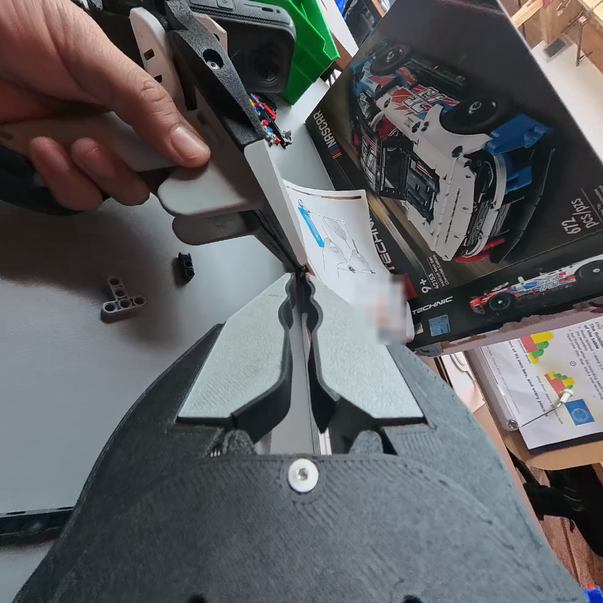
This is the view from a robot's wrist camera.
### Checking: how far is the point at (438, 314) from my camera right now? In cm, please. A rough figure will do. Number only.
35

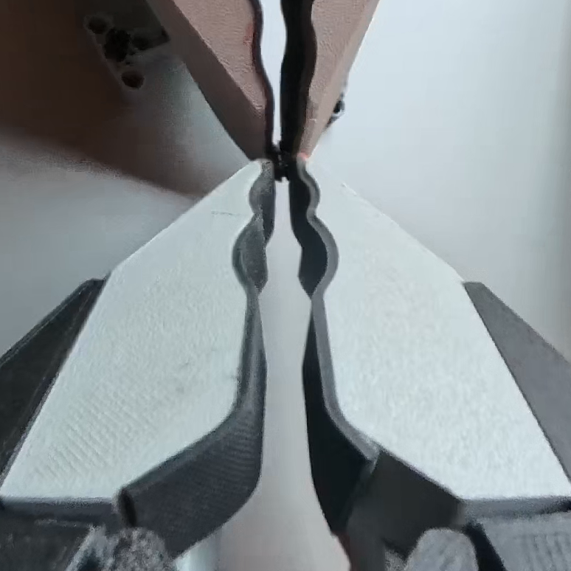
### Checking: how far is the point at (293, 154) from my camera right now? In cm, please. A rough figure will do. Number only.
15

